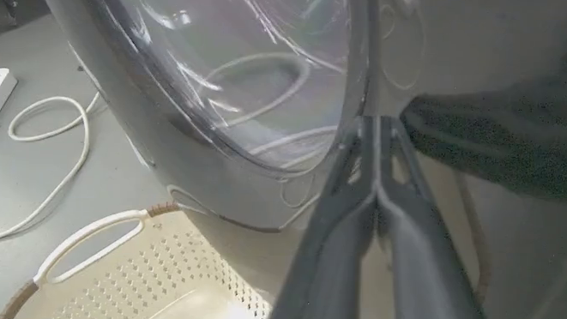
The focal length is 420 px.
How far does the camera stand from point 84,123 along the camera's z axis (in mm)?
850

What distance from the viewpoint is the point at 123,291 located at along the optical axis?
21.43 inches

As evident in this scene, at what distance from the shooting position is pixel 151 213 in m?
0.505

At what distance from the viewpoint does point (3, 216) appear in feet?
2.389

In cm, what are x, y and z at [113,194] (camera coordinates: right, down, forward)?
(-26.2, 5.1, 72.9)

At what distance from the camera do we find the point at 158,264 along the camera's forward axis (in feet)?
1.820

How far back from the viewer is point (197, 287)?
0.595 m

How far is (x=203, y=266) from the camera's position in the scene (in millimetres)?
577

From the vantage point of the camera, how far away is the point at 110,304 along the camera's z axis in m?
0.542

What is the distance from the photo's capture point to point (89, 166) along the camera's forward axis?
777 millimetres

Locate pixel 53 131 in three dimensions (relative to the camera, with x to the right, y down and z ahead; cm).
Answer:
(-41.0, -5.4, 84.0)
